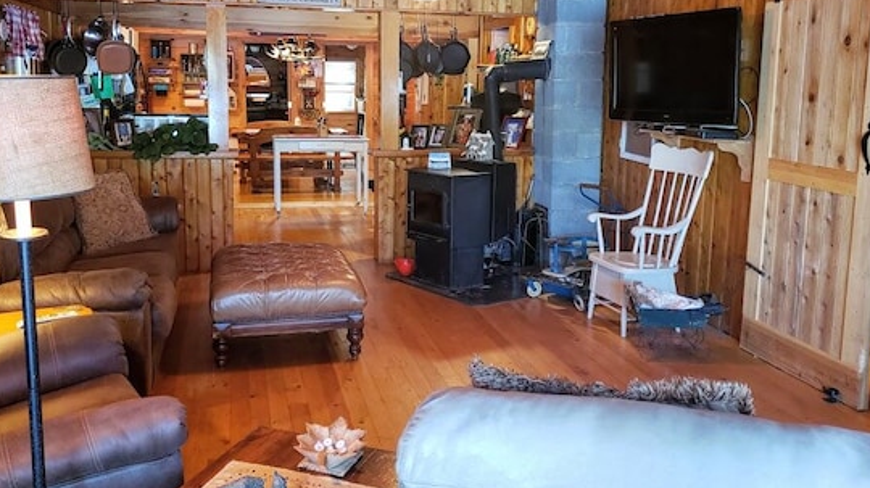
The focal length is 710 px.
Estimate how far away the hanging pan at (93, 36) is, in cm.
667.6
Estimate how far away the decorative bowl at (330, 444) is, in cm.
185.2
